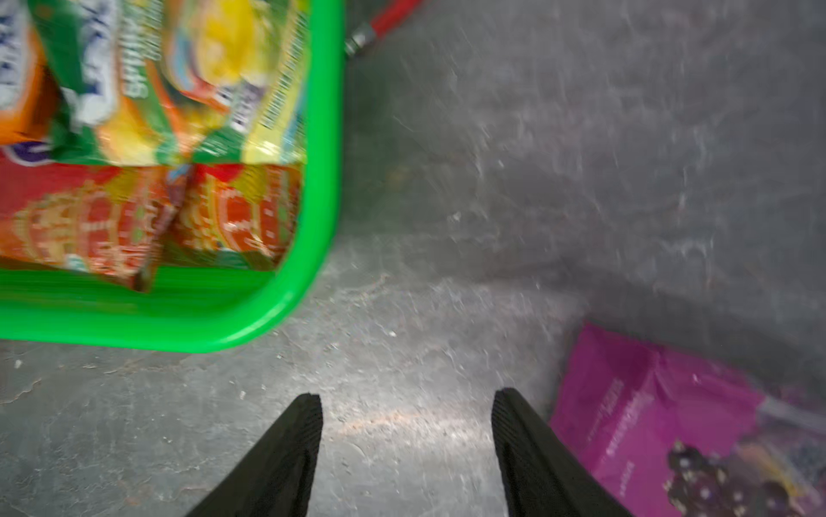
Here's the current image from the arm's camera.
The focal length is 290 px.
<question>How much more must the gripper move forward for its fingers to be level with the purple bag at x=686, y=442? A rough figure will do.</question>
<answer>Around 2 cm forward.</answer>
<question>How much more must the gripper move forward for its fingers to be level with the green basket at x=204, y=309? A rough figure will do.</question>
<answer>Around 6 cm forward.</answer>
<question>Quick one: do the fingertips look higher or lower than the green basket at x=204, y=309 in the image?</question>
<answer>The fingertips are lower in the image.</answer>
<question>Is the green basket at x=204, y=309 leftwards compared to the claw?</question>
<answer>Yes.</answer>
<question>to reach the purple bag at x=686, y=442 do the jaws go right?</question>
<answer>Yes.</answer>
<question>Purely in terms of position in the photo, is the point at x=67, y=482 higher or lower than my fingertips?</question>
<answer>The point at x=67, y=482 is lower in the photo.</answer>
